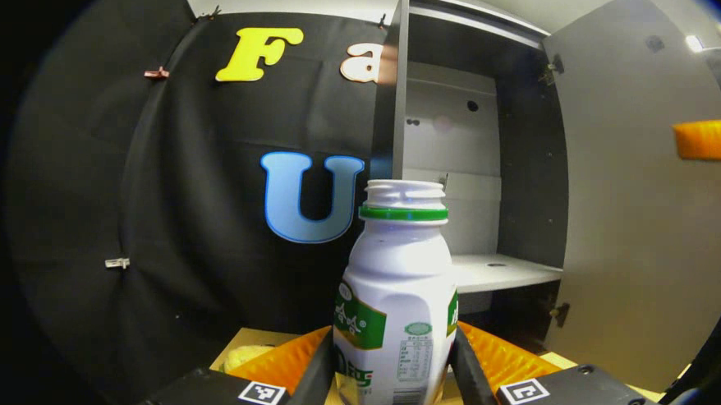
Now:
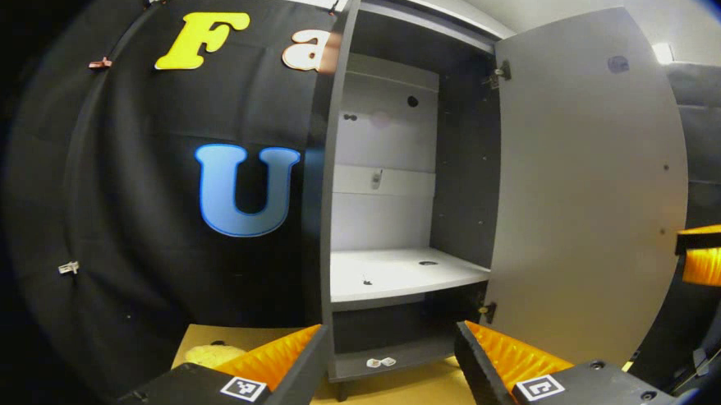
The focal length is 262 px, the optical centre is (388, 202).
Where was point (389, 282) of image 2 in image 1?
[455, 283]
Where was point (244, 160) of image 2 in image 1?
[309, 168]
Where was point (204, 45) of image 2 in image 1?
[263, 59]
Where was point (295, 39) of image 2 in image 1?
[350, 52]
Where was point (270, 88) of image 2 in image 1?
[331, 99]
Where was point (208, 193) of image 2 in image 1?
[273, 199]
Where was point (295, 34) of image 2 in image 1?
[349, 47]
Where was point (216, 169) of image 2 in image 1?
[281, 176]
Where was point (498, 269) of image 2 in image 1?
[571, 268]
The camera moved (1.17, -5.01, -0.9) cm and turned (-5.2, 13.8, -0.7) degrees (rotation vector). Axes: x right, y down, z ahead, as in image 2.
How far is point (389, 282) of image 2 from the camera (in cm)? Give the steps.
In image 1: (455, 283)
Lens distortion: too large to triangulate
Depth ≈ 46.3 cm
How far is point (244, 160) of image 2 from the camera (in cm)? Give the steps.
In image 1: (309, 168)
Lens distortion: too large to triangulate
Depth ≈ 69.5 cm
